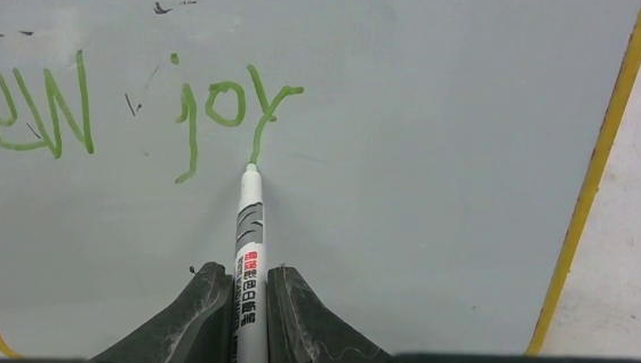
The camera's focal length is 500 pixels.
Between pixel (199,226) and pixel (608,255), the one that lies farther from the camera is pixel (608,255).
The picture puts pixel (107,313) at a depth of 251 millimeters.
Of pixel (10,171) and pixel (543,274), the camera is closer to pixel (10,171).
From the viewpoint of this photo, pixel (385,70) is 194 millimeters away.
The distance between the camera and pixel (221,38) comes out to 187 millimeters.
